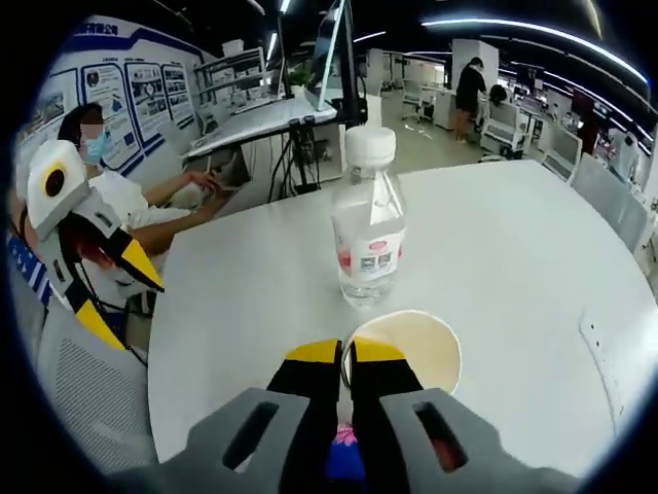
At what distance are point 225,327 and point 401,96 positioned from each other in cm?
504.3

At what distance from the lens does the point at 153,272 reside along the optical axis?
121mm

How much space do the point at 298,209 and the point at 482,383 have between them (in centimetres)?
36.3

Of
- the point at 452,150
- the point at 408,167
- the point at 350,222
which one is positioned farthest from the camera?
the point at 452,150

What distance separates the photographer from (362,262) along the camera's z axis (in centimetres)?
16.0

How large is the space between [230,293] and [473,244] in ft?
1.130

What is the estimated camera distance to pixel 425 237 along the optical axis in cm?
29.8

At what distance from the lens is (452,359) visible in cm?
10.1

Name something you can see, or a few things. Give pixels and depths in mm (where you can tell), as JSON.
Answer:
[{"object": "desk", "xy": [257, 118]}, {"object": "bottle", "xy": [368, 223], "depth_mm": 139}, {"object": "person", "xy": [129, 202]}, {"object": "cup", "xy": [411, 345], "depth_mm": 107}]

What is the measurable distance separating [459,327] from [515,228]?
244 millimetres

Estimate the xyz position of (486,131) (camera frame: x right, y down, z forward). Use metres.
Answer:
(1.766, -1.314, 1.906)

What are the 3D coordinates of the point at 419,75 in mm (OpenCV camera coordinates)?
(1773, -3633, 3496)

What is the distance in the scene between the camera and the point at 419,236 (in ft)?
0.984

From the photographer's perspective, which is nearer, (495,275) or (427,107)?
(495,275)

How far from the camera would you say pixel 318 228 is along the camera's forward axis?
1.068 feet

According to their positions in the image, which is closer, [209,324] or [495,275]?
[209,324]

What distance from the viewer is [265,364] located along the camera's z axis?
0.182 meters

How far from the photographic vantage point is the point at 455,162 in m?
2.239
